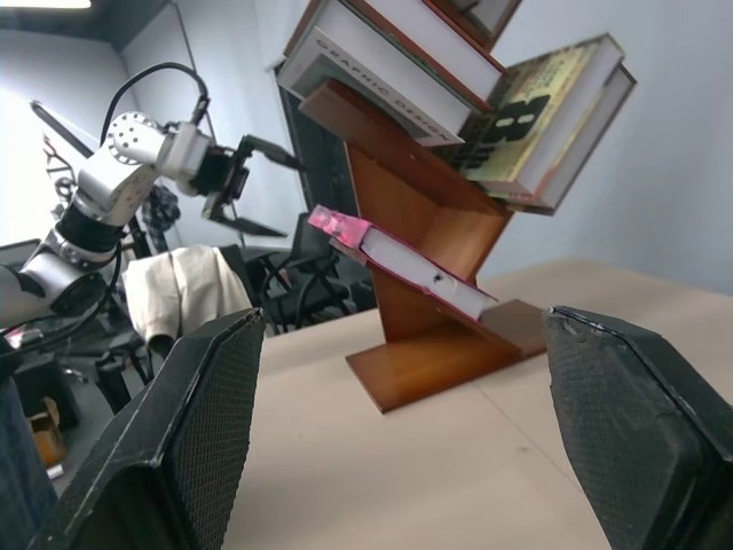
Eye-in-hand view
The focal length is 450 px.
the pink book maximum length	0.23 metres
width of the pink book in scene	0.04 metres
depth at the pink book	0.47 metres
